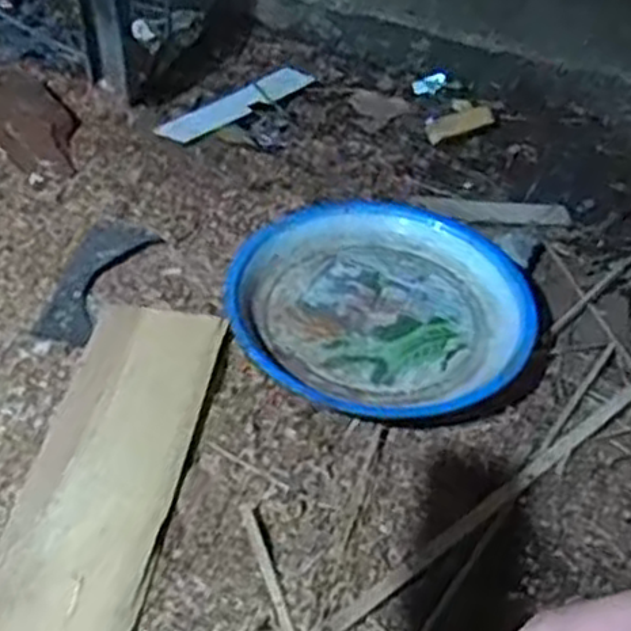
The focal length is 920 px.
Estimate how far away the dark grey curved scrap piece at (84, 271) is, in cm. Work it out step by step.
Edges: (132, 225), (44, 341)
Physical size ≈ 18.9 cm
Size in the image = √((132 − 44)² + (341 − 225)²) = 146 px
Distance = focal length × physical size / size in the image = 920 × 18.9 / 146 = 119.1 cm
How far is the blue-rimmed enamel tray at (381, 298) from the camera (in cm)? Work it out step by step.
Edges: (223, 311), (539, 311)
Physical size ≈ 40.9 cm
Size in the image = 539 − 223 = 316 px
Distance = focal length × physical size / size in the image = 920 × 40.9 / 316 = 119.1 cm
